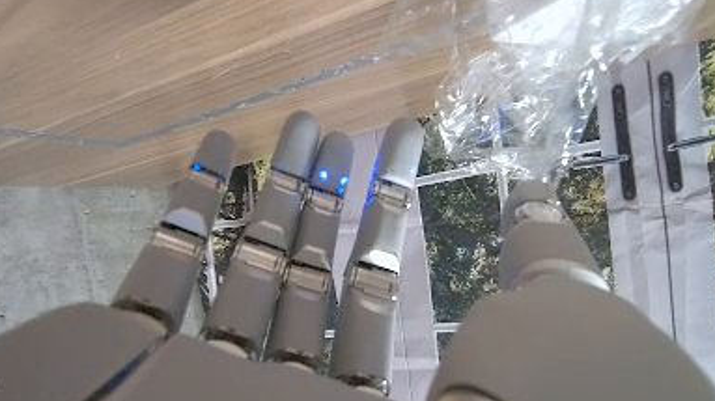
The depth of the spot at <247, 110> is 0.418m.
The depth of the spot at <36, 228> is 0.567m.
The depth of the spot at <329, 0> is 0.252m.
